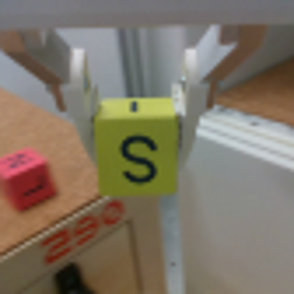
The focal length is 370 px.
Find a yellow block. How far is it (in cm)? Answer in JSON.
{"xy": [138, 138], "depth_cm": 17.3}
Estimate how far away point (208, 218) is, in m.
0.40
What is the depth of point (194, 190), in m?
0.40
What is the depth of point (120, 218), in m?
0.33
